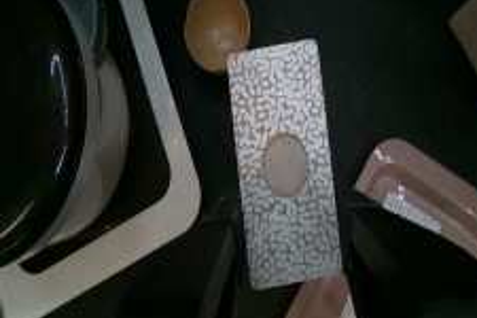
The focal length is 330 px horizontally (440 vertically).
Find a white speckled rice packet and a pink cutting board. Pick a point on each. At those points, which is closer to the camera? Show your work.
White speckled rice packet: pixel (283, 164), depth ≈ 11.7 cm
Pink cutting board: pixel (456, 232), depth ≈ 21.9 cm
Comparison: 11.7 < 21.9
Closer to the camera: white speckled rice packet
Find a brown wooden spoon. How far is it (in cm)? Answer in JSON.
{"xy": [213, 24], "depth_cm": 22.5}
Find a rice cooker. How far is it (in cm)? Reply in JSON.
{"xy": [64, 83], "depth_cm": 14.2}
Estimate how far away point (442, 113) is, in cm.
23.0
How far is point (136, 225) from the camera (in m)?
0.22
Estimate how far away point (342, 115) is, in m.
0.23
